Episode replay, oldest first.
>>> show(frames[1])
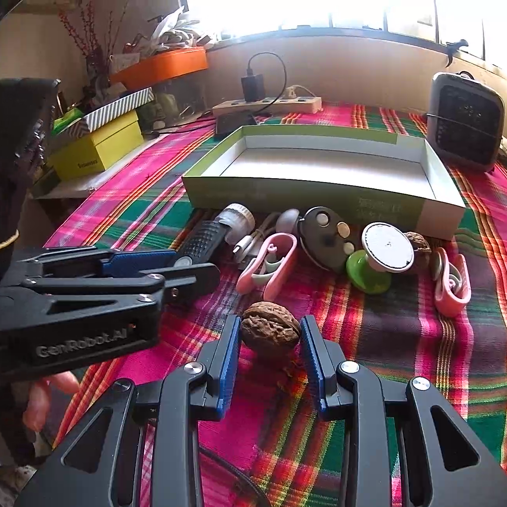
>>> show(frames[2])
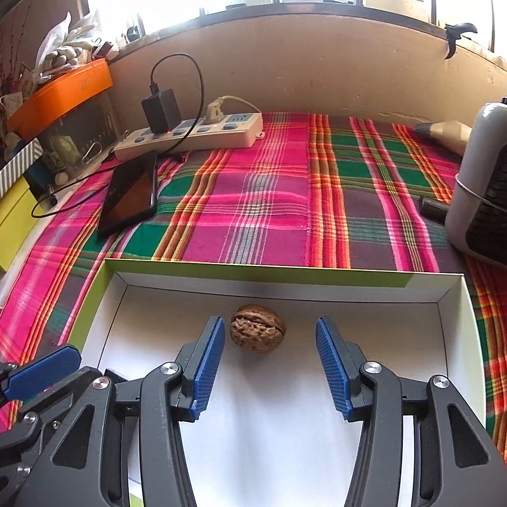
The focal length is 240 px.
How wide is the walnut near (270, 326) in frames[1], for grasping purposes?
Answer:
2.9 centimeters.
